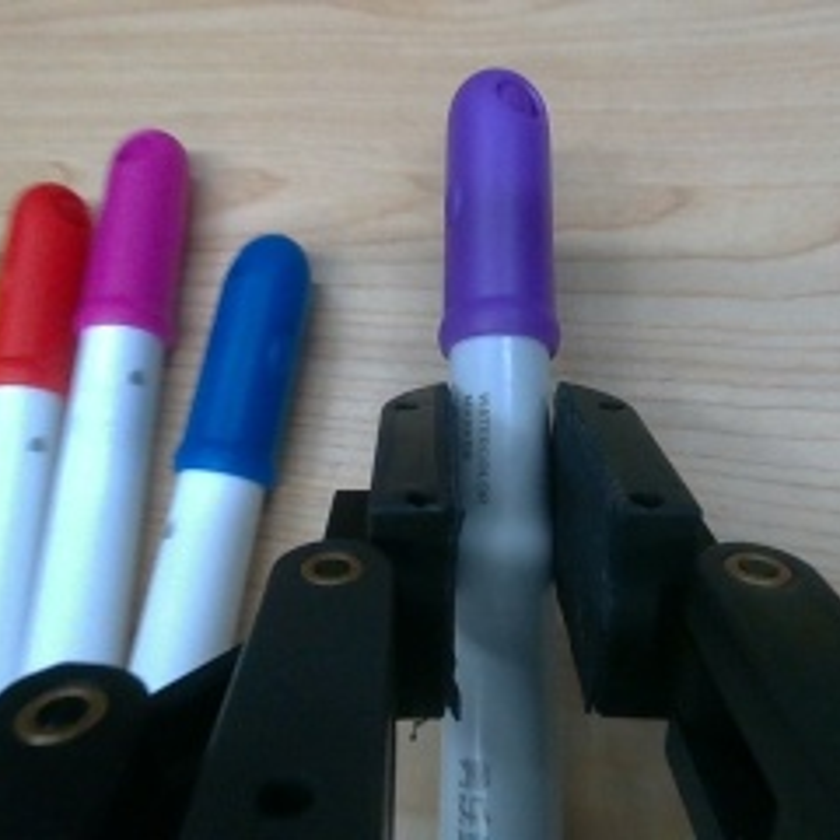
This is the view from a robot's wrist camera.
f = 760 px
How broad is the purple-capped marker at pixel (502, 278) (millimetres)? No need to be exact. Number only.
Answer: 15
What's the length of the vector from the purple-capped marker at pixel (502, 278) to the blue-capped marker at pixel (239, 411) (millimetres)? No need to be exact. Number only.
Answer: 53
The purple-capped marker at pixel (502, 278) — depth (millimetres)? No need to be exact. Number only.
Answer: 99
